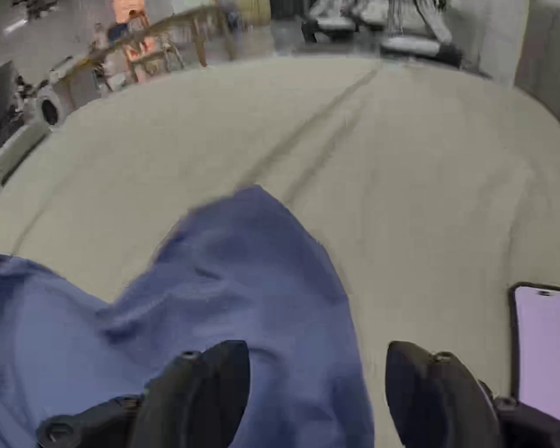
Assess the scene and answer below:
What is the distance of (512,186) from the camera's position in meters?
0.21

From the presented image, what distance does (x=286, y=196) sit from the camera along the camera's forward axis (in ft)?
0.84

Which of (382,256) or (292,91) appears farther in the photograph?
(292,91)

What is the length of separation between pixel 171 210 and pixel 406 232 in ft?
0.83

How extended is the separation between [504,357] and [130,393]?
0.28m

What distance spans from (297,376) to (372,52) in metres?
3.20

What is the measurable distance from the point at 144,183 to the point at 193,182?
0.308 ft

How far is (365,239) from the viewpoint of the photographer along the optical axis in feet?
0.68

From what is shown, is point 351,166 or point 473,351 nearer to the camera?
point 473,351

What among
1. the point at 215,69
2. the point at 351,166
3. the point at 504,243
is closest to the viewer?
the point at 504,243

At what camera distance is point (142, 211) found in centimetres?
28.9

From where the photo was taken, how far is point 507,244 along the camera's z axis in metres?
0.17

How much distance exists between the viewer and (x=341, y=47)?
258.7 centimetres

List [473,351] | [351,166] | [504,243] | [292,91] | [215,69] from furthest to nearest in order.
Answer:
[215,69], [292,91], [351,166], [504,243], [473,351]

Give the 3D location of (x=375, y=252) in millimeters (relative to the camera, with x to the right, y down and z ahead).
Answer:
(80, 23, 197)

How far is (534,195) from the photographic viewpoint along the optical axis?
19.5 centimetres

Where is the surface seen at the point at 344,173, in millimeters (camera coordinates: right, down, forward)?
(70, -58, 267)

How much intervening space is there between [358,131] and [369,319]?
26.3 centimetres

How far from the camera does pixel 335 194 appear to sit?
0.25 m

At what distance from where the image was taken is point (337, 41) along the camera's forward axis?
2.69 metres

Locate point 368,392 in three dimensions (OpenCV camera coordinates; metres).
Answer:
(0.054, 0.110, 0.129)

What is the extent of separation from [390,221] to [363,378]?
0.14 metres

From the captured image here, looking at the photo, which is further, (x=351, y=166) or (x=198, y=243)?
(x=351, y=166)
